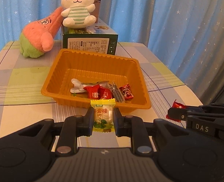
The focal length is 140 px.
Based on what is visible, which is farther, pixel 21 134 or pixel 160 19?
pixel 160 19

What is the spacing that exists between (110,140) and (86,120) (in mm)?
235

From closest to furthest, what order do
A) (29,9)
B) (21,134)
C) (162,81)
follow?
(21,134) < (162,81) < (29,9)

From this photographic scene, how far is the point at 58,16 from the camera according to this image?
0.48 meters

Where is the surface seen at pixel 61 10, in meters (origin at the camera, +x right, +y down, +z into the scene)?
(-0.209, -0.334, 0.472)

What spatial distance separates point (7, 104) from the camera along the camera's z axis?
306 mm

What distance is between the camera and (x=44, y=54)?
51.5 cm

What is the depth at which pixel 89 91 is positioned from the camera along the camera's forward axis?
36.9 cm

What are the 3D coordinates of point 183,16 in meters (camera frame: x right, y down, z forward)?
(0.469, -0.460, 0.694)

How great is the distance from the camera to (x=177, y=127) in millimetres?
83

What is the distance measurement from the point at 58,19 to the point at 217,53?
45.96 inches

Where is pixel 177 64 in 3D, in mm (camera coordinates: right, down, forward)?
(530, -198, 1009)

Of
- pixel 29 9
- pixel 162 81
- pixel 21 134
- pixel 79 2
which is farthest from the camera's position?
pixel 29 9

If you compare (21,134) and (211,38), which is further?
(211,38)

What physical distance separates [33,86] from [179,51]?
3.078ft

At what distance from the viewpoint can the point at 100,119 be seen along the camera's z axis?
0.14 meters

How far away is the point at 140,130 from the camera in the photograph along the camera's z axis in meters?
0.08

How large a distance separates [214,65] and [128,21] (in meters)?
0.81

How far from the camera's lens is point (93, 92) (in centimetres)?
36.9

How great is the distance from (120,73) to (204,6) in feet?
2.67

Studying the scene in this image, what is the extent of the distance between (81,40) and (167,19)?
64.3 cm

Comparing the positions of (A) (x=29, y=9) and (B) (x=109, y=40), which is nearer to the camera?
(B) (x=109, y=40)

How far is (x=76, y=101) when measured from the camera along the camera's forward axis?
32.8 cm
